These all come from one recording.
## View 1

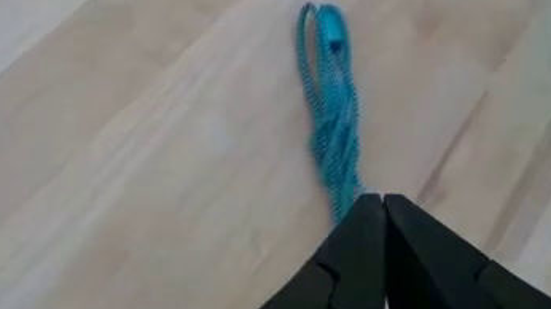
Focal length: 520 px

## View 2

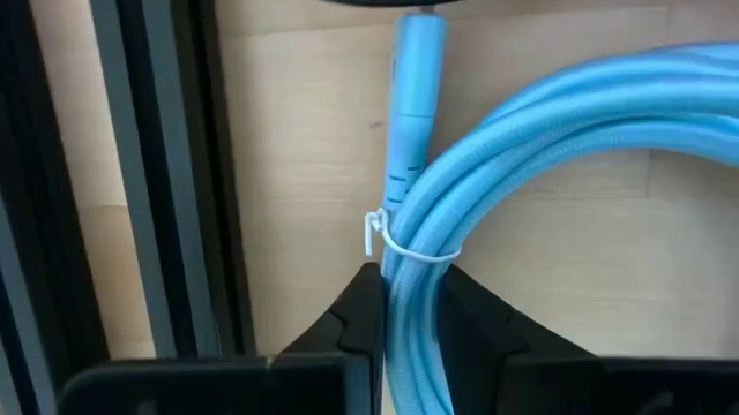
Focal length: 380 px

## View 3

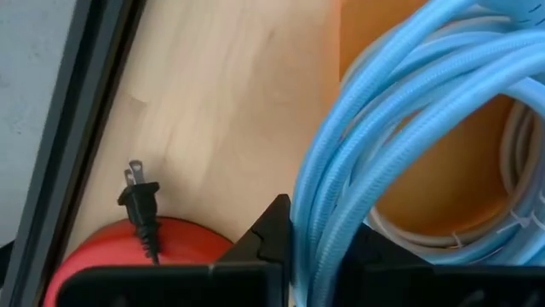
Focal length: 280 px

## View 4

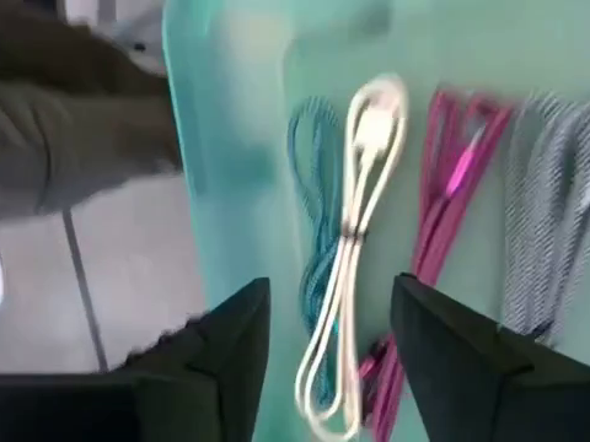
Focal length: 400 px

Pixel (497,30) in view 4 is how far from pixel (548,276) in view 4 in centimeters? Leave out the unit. 9.3
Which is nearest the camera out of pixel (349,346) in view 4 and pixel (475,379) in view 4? pixel (475,379) in view 4
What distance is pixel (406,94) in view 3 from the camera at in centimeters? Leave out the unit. 6.8
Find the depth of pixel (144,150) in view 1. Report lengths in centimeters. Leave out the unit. 24.2
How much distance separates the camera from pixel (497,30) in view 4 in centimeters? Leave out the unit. 14.8
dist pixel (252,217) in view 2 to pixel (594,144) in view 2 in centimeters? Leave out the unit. 8.5
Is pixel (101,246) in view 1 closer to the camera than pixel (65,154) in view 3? No
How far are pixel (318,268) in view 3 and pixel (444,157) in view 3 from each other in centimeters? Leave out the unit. 11.7
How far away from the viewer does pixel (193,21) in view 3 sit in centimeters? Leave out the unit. 14.1
